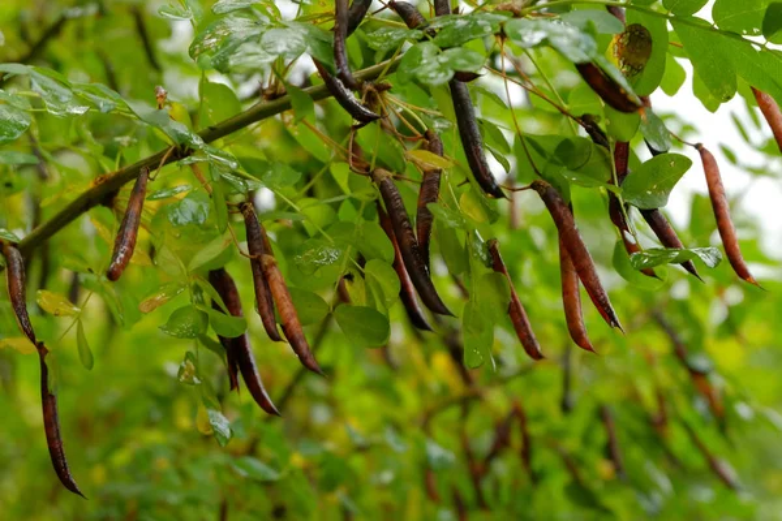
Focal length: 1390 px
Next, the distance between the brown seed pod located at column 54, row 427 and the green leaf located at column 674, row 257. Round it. About 18 cm apart.
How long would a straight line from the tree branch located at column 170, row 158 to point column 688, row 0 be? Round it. Around 15 cm.
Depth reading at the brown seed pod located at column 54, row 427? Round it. Depth: 39 cm.
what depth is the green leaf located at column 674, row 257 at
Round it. About 36 cm from the camera.
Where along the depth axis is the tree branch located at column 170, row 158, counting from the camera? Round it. Around 38 cm.
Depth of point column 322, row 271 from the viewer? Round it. About 40 cm from the camera.
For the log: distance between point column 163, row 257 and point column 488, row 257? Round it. 9 cm
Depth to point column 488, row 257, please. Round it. 38 cm.
